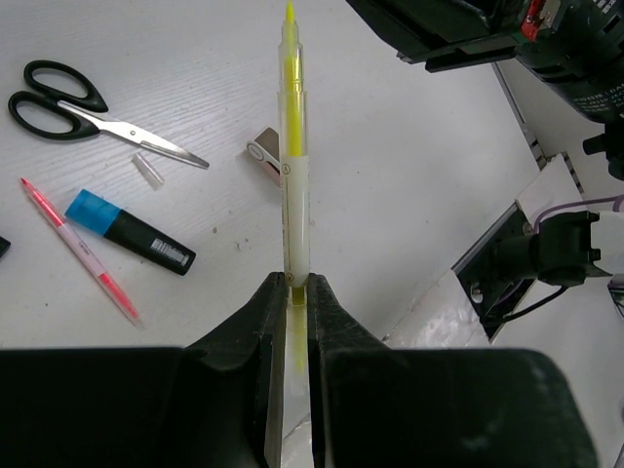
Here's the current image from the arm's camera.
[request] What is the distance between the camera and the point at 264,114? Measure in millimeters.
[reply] Roughly 408 millimeters from the viewpoint.
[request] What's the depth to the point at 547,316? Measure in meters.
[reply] About 0.626 meters from the camera.
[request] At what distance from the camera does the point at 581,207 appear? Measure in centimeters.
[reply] That's 73.1 centimeters.
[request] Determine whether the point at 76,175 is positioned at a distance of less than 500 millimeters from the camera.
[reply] Yes
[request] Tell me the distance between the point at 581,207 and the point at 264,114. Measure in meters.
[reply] I get 0.659 meters.
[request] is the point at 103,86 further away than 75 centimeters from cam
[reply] No
